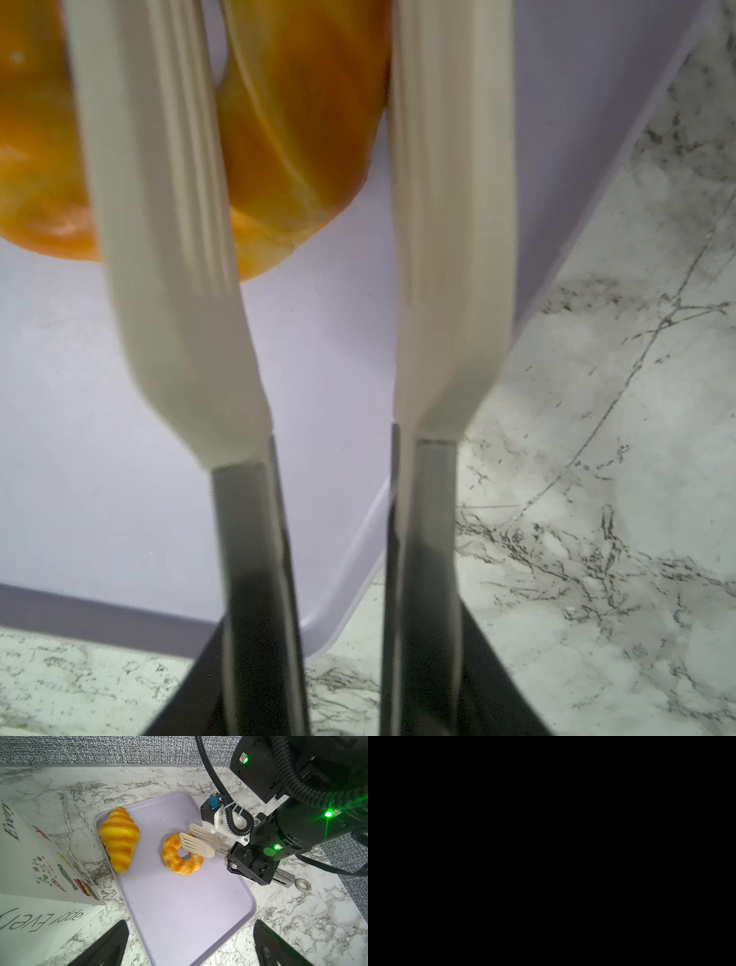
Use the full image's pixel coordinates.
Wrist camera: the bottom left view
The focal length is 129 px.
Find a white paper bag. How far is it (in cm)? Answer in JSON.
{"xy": [40, 875], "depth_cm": 13.0}
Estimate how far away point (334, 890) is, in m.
0.410
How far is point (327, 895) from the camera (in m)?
0.397
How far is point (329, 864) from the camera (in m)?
0.447
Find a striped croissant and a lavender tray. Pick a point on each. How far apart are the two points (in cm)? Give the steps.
Striped croissant: pixel (119, 839), depth ~ 26.7 cm
Lavender tray: pixel (179, 905), depth ~ 28.8 cm
Gap across the image ~ 18.2 cm
Depth gap = 28.8 - 26.7 = 2.1 cm
Straight-line distance = sqrt(gap across the image**2 + depth gap**2) = sqrt(18.2**2 + 2.1**2) = 18.3 cm
